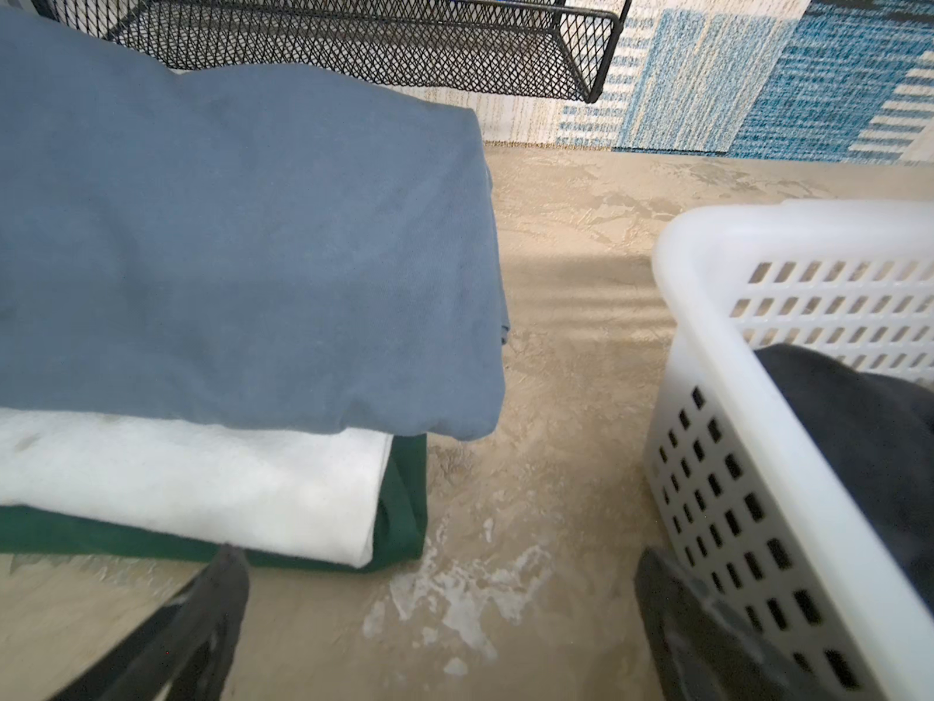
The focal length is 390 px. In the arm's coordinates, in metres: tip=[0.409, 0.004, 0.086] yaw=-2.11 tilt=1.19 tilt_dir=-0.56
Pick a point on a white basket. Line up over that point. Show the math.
White basket: at (889, 285)
Going straight down, the gripper lands at: (426, 618)
Offset right in the picture: about 0.176 m
Offset up in the picture: about 0.089 m
Picture right, in the arm's axes = (cos(yaw), sin(yaw)) = (cos(-2.11), sin(-2.11)) = (-0.513, -0.858)
Picture up, in the arm's axes = (-sin(yaw), cos(yaw)) = (0.858, -0.513)
Move = offset right * picture right + offset up * picture up = 0.176 * (-0.513, -0.858) + 0.089 * (0.858, -0.513) = (-0.014, -0.197) m
Target = tip + move = (0.409, 0.004) + (-0.014, -0.197) = (0.395, -0.193) m
Length of the move = sqrt((-0.014)^2 + (-0.197)^2) = 0.197 m
Lined up before moving (within 0.02 m)? 0.197 >= 0.02, so no
